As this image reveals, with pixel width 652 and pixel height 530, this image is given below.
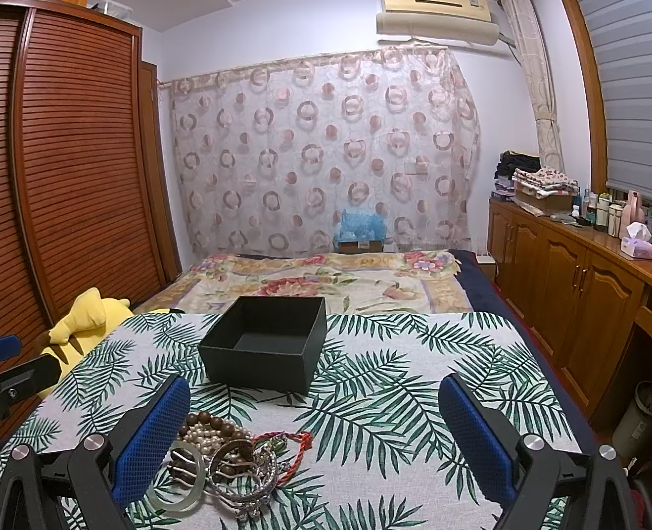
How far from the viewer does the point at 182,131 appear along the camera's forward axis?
2.070 metres

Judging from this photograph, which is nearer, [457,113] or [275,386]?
[275,386]

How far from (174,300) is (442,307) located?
1.036 meters

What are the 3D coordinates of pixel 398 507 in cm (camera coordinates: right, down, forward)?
(6.0, 18.8, 17.8)

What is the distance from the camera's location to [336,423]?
0.894 feet

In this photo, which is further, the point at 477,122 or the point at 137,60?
the point at 477,122

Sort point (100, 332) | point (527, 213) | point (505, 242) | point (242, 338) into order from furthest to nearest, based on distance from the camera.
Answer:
point (505, 242), point (527, 213), point (100, 332), point (242, 338)

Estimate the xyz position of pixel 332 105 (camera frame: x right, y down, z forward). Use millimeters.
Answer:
(51, -1129, 1950)

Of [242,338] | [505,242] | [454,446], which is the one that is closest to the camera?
[454,446]

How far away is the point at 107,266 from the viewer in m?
1.022

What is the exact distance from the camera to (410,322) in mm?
432

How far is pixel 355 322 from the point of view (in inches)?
17.62

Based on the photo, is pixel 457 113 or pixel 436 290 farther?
pixel 457 113

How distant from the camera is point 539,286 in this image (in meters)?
1.374

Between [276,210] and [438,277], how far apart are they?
4.440ft

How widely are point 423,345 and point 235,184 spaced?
2.105m

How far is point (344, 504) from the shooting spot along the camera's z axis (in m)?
0.187

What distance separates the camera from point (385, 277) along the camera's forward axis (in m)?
1.314

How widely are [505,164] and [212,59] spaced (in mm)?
2302

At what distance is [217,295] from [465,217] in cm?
176.0

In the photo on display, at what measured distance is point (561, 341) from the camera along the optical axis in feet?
3.690

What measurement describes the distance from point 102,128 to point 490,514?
1543 mm

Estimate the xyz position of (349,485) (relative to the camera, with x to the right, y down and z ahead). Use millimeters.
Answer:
(22, 181, 204)
